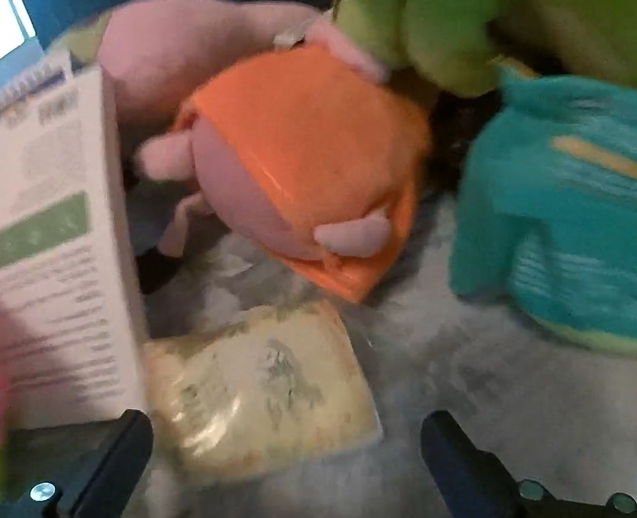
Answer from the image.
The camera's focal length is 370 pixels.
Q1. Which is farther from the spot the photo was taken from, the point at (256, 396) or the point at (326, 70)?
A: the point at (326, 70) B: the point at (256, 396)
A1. A

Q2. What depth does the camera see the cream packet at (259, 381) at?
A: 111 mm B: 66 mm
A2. A

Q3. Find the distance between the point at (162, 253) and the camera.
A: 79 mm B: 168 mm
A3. B

